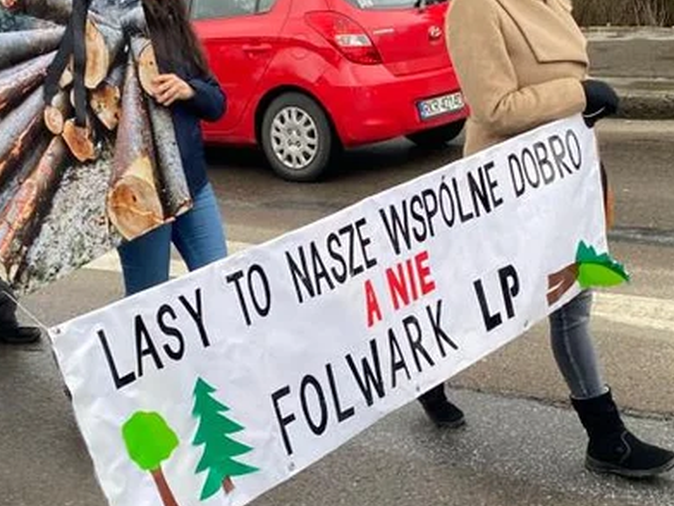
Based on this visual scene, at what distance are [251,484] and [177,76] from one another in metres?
1.99

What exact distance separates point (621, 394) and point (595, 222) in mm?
807

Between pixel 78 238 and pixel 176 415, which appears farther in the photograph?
pixel 78 238

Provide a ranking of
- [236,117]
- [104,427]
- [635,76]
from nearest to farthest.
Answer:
[104,427]
[236,117]
[635,76]

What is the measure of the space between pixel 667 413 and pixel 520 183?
3.74ft

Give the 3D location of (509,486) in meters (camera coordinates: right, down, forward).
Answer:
(0.56, 0.75, 3.92)

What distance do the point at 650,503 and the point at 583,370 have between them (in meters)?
0.45

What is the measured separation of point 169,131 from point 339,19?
444 cm

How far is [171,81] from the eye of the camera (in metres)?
4.43

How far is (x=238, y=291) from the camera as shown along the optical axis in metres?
2.95

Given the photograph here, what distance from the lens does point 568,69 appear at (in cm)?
385

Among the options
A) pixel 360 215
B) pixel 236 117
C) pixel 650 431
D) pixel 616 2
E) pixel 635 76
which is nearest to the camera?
pixel 360 215

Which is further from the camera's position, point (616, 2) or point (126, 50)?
point (616, 2)

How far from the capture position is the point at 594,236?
4100mm

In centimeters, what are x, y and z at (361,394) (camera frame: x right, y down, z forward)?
(7, 39, 331)

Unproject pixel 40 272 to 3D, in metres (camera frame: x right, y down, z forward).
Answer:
(-1.04, 0.07, 4.27)

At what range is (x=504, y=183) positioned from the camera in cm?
377

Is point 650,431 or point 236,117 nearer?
point 650,431

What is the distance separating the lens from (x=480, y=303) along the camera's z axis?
3714mm

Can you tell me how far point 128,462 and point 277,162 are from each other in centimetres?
657

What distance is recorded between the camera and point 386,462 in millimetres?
4187

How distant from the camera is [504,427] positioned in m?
4.38

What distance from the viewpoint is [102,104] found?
439cm
